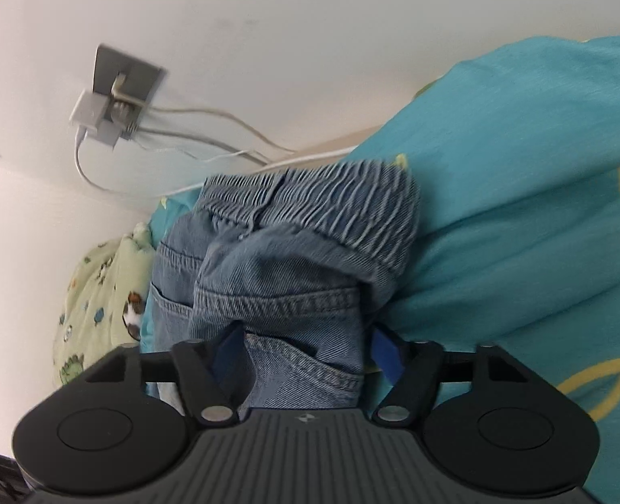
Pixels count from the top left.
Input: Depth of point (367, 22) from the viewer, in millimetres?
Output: It's 173 mm away.
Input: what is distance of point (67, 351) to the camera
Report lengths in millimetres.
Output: It's about 714 mm away.
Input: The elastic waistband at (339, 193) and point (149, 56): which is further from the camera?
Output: Point (149, 56) is further away.
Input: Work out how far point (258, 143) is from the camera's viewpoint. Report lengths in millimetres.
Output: 410 mm from the camera.
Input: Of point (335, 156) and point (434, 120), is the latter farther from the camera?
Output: nope
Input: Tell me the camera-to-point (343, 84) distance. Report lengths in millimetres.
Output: The depth is 254 mm.
